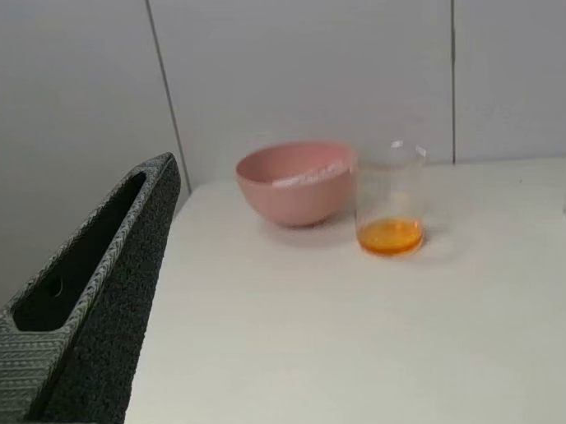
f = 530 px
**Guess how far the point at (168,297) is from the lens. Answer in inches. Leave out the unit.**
22.2

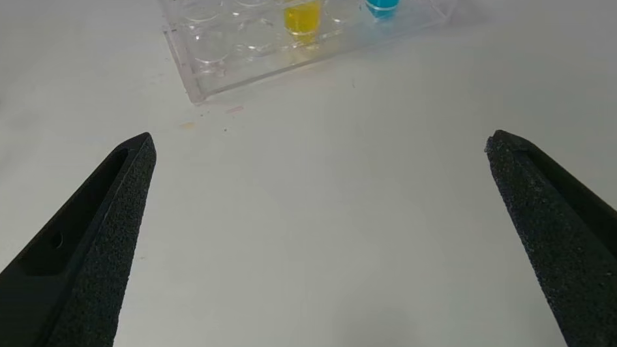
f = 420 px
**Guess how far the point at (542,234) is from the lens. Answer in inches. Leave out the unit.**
3.8

